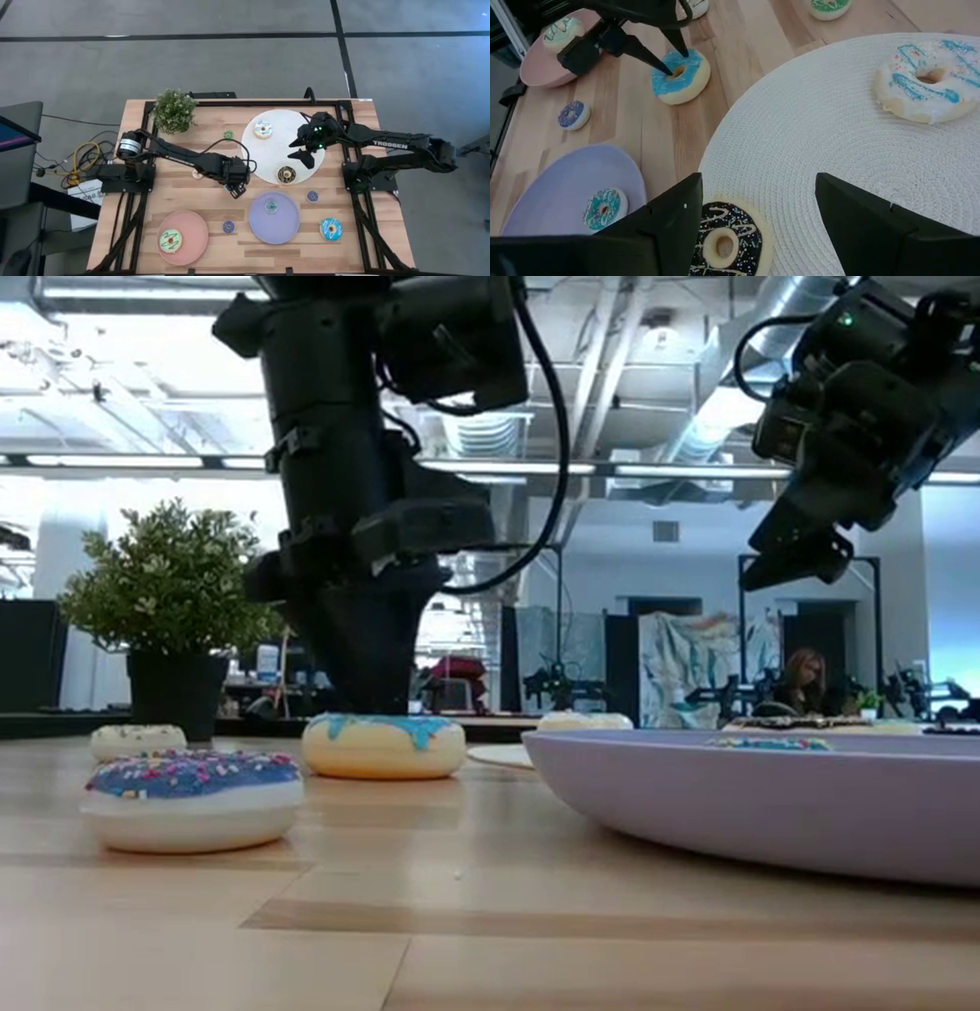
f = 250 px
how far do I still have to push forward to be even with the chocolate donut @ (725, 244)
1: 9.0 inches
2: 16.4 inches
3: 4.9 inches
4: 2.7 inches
4
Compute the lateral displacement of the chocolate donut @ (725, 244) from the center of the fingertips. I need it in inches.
left 0.8 inches
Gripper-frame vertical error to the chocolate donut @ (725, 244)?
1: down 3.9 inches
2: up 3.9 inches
1
